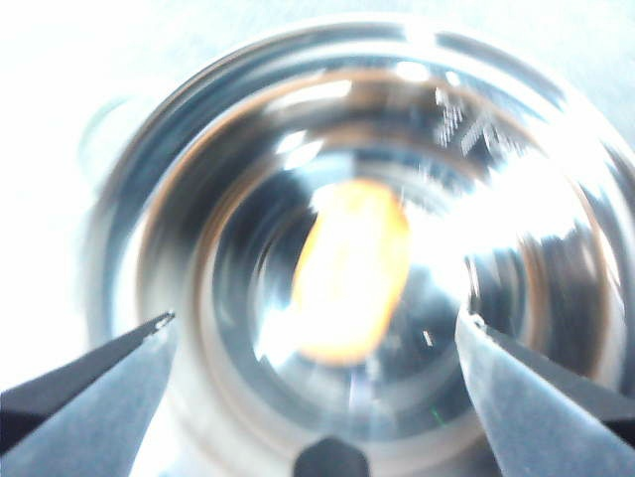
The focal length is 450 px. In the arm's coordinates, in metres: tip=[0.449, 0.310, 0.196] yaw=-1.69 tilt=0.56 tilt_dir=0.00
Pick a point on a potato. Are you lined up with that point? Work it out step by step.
Potato: pixel (349, 273)
Going straight down, the gripper lands at: (337, 323)
Offset right in the picture ~ 0.006 m
Offset up in the picture ~ 0.026 m
Picture right, in the arm's axes = (cos(yaw), sin(yaw)) = (cos(-1.69), sin(-1.69)) = (-0.119, -0.993)
Picture up, in the arm's axes = (-sin(yaw), cos(yaw)) = (0.993, -0.119)
Move = offset right * picture right + offset up * picture up = 0.006 * (-0.119, -0.993) + 0.026 * (0.993, -0.119) = (0.025, -0.009) m
New position = tip + move = (0.449, 0.310) + (0.025, -0.009) = (0.474, 0.301) m
Distance to move = sqrt(0.025**2 + (-0.009)**2) = 0.027 m
Lined up (within 0.02 m)? 0.027 >= 0.02, so no
